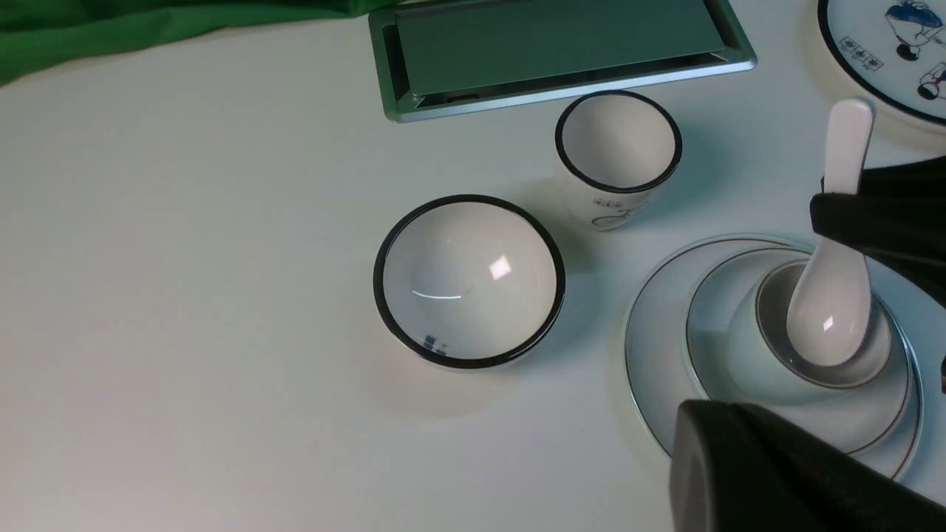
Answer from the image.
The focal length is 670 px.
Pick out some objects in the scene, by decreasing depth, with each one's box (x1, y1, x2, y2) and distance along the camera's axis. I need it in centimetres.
- green metal tray: [369, 0, 755, 121], 54.1 cm
- white plate with black rim: [817, 0, 946, 132], 54.1 cm
- white cup with black rim: [555, 90, 682, 231], 44.6 cm
- white bowl with black rim: [373, 194, 565, 369], 43.3 cm
- white plate with black rim: [624, 235, 924, 479], 41.4 cm
- white plate with black rim: [681, 247, 917, 477], 40.3 cm
- white cup with black rim: [722, 260, 895, 405], 34.8 cm

